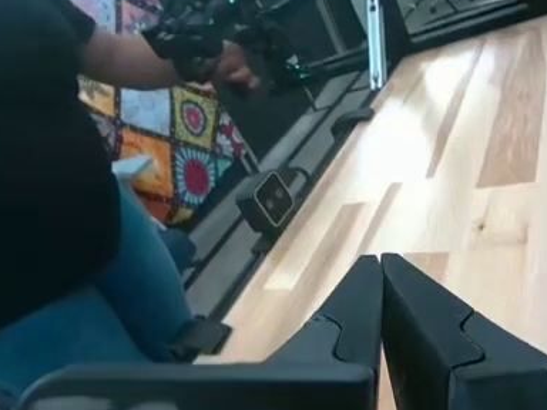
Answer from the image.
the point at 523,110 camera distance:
428 mm.
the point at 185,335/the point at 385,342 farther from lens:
The point at 185,335.
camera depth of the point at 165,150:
2591 mm.
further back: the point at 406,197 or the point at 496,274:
The point at 406,197.
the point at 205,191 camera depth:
2785 mm.
